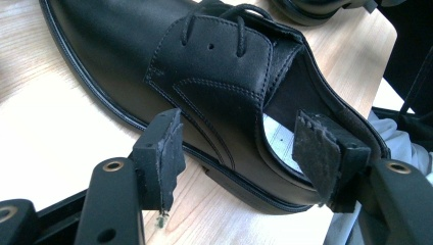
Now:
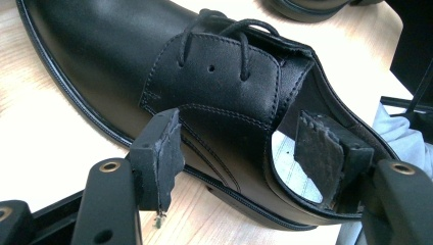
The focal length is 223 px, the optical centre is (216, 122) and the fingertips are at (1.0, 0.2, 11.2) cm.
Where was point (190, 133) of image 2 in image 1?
[189, 106]
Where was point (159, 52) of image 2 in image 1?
[165, 33]
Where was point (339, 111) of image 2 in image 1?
[328, 97]
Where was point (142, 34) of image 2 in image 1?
[150, 17]
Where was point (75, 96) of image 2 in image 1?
[84, 75]
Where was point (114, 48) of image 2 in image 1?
[124, 30]
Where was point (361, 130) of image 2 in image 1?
[348, 114]
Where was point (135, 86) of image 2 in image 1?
[141, 63]
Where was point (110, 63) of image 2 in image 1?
[119, 43]
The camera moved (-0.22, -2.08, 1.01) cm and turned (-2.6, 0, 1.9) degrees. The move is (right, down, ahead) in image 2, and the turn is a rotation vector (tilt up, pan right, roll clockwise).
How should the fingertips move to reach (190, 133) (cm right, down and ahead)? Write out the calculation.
Same point in image 1: (189, 106)
Lens distortion: small
Without the rotation = (189, 106) rotated by (2.6, 0, -1.9) degrees = (188, 97)
Parallax in y = 97 - 133 = -36 px
Pixels from centre = 97 - 122 = -25 px
Depth = (focal length · move down - pixels from centre · move ahead) / parallax = (223 · (-2.08) - (-25) · 1.01) / (-36) = (-463.84 - (-25.25)) / (-36) = -438.59 / (-36) = 12.2 cm
Right of the camera = (x - centre x) · depth / focal length = (190 - 216) · 12.2 / 223 = -1.4 cm
Down from the camera = (y - centre y) · depth / focal length = (133 - 122) · 12.2 / 223 = 0.6 cm
Offset = (right, down, depth) - fingertips = (-1.4, 0.6, 12.2) - (1.0, 0.2, 11.2) = (-2.4, 0.4, 1.0) cm
Is that point where the fingertips would close? maybe
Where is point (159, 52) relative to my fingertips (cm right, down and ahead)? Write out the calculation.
Same point in image 1: (165, 33)
Lens distortion: small
Without the rotation = (165, 33) rotated by (2.6, 0, -1.9) degrees = (161, 23)
Parallax in y = 23 - 52 = -29 px
Pixels from centre = 23 - 122 = -99 px
Depth = (focal length · move down - pixels from centre · move ahead) / parallax = (223 · (-2.08) - (-99) · 1.01) / (-29) = (-463.84 - (-99.99)) / (-29) = -363.85 / (-29) = 12.5 cm
Right of the camera = (x - centre x) · depth / focal length = (159 - 216) · 12.5 / 223 = -3.2 cm
Down from the camera = (y - centre y) · depth / focal length = (52 - 122) · 12.5 / 223 = -3.9 cm
Offset = (right, down, depth) - fingertips = (-3.2, -3.9, 12.5) - (1.0, 0.2, 11.2) = (-4.2, -4.1, 1.3) cm
Is that point where the fingertips would close? no
